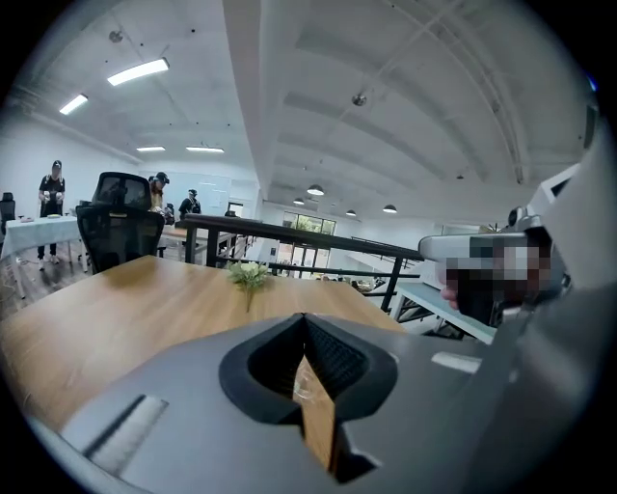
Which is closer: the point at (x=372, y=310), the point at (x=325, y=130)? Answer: The point at (x=372, y=310)
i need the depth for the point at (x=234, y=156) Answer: 4.58 meters
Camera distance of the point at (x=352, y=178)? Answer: 5.93 meters
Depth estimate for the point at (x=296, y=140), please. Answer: 4.05 meters
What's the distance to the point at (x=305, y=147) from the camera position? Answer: 4.36 meters
